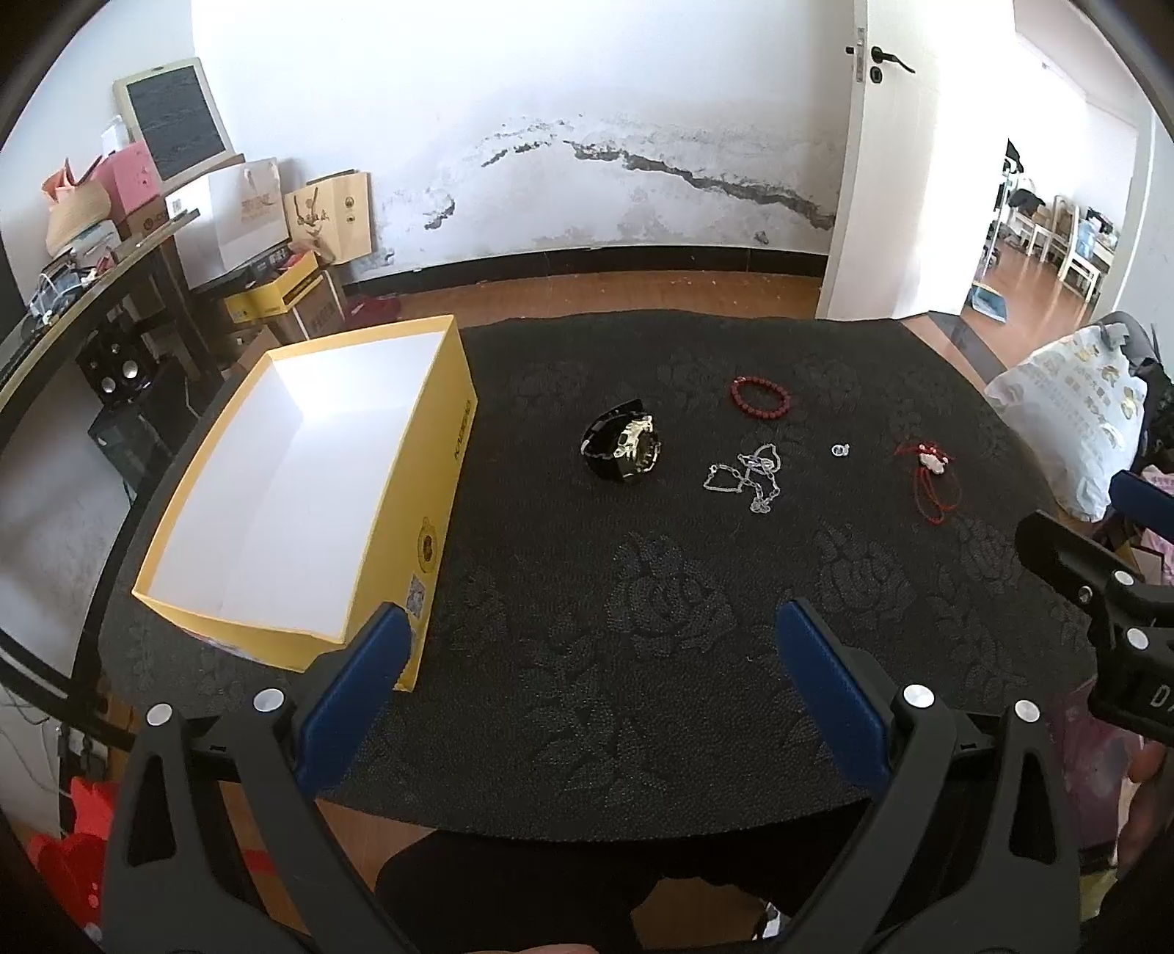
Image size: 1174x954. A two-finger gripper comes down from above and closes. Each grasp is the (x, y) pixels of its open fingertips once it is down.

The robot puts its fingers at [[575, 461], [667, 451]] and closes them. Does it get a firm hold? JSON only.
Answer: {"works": true}

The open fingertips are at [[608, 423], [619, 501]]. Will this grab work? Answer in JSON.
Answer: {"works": false, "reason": "slips"}

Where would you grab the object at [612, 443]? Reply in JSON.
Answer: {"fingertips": [[572, 441], [669, 440]]}

